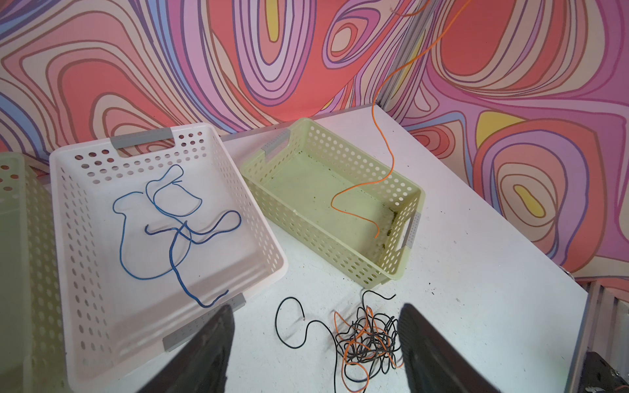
- Which way should the wrist camera pan, right or left, to bring the white basket near x=121, y=313 to the middle of the image?
= left
- If a hook dragged the white basket near x=121, y=313 horizontally until it reached the nearer side edge of the picture, would it move left or right?
= left
